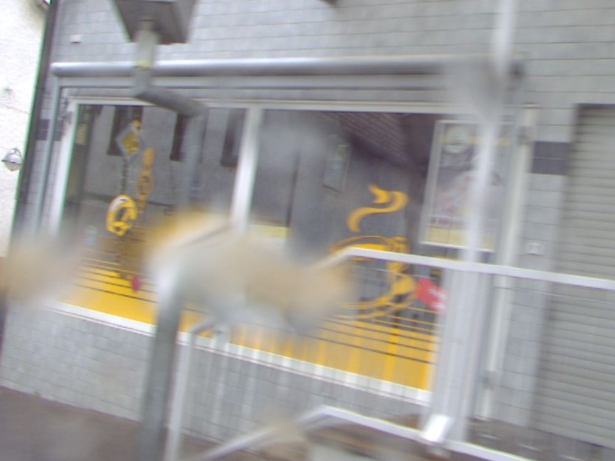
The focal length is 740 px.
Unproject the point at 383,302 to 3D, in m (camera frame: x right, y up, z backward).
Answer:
(0.90, -0.80, -8.58)

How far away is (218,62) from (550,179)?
127 inches

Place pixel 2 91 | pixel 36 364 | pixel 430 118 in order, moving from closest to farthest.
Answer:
pixel 430 118
pixel 36 364
pixel 2 91

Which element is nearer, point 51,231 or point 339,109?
point 339,109

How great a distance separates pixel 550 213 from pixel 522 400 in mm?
1173

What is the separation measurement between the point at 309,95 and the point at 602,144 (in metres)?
2.38

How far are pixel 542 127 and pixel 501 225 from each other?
0.71 metres

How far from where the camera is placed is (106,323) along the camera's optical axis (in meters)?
7.14

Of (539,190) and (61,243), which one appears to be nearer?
(539,190)

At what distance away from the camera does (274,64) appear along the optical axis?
5.95 meters

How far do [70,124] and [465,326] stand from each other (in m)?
5.54

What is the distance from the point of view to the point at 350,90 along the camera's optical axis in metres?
5.58

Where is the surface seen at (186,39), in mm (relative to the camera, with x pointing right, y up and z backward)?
(-687, 1071, -4584)

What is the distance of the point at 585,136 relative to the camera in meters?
4.66

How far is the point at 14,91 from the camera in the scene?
1890 cm

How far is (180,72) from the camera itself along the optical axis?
660 cm

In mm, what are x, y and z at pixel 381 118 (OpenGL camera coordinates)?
(597, 850, -5911)

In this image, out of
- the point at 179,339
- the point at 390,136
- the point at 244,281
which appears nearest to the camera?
the point at 179,339

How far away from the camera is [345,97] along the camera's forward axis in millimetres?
5786

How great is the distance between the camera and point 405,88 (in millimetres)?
5244

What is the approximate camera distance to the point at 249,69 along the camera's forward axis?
6.11 m

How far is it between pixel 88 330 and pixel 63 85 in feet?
7.59

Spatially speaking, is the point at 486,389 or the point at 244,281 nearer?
the point at 486,389
